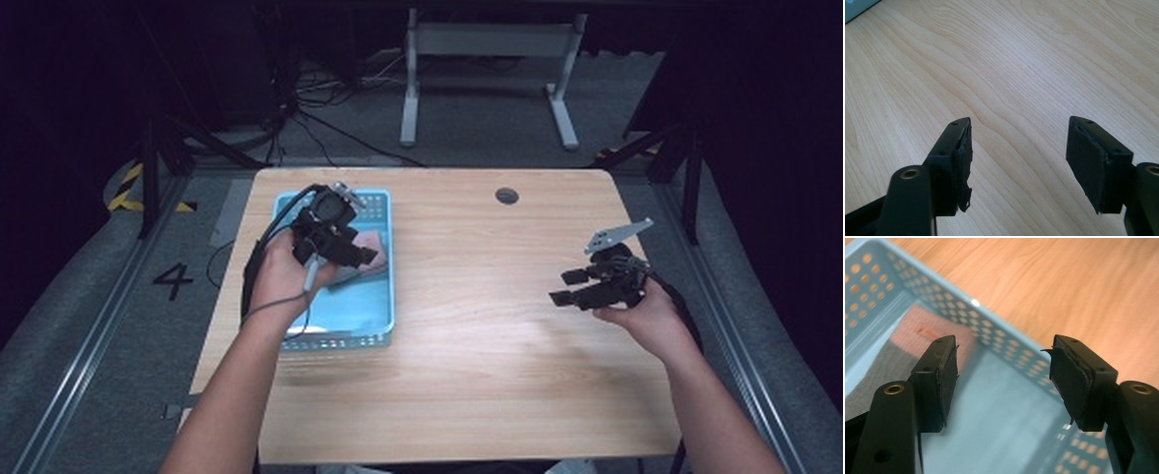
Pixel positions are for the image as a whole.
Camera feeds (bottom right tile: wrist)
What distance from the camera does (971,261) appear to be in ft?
0.950

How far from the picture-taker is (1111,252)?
0.306m

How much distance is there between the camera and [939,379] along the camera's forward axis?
78 mm

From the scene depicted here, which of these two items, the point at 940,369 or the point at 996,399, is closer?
the point at 940,369

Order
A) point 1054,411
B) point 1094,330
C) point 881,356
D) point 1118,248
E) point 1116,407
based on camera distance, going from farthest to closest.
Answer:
point 1118,248
point 1094,330
point 1054,411
point 881,356
point 1116,407

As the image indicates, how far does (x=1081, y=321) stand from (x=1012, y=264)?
119 mm

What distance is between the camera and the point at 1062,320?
27.4cm

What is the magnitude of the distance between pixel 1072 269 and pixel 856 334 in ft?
0.955

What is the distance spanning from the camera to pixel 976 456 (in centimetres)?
22.5

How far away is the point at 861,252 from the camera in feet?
0.634

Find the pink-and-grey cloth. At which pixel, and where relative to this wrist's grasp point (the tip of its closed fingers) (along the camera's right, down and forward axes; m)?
(905, 353), offset (-0.102, -0.010, 0.099)

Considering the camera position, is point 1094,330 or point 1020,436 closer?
point 1020,436

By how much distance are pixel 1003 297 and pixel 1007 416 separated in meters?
0.148

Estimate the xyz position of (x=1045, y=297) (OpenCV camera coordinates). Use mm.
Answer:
(56, -76, 281)

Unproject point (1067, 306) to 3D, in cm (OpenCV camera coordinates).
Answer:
(8.4, -6.4, 27.9)

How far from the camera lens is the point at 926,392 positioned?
7.7 cm

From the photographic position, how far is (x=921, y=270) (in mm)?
187

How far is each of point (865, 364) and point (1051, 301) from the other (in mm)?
242
